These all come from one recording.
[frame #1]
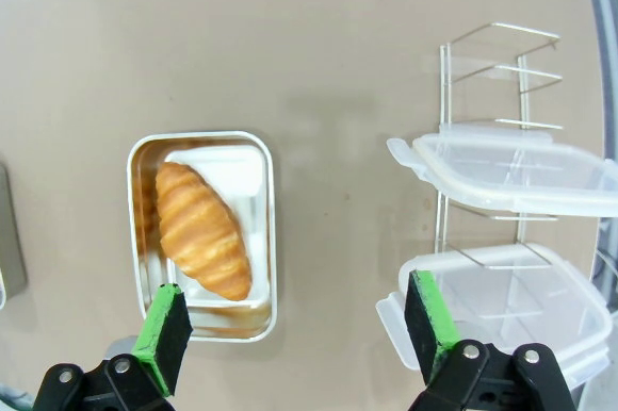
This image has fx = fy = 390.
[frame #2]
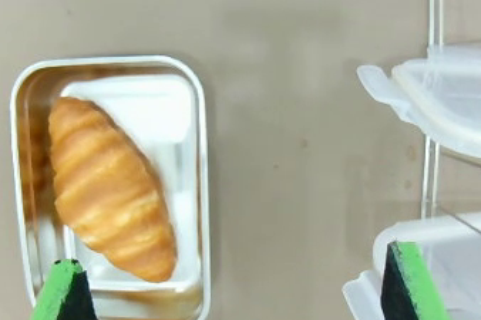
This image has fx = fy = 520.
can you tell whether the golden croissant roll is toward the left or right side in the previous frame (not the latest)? Left.
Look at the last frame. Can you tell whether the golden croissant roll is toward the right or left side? Left.
